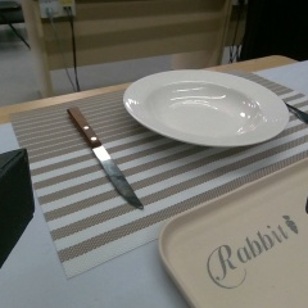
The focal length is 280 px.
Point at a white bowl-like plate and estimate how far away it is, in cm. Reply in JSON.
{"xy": [204, 107], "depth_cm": 41.4}
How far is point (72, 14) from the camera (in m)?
1.41
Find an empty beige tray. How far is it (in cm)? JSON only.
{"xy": [279, 256], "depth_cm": 22.2}
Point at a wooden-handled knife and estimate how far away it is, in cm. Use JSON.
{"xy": [103, 156], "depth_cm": 32.0}
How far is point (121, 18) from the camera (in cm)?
153.9
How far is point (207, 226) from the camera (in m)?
0.24
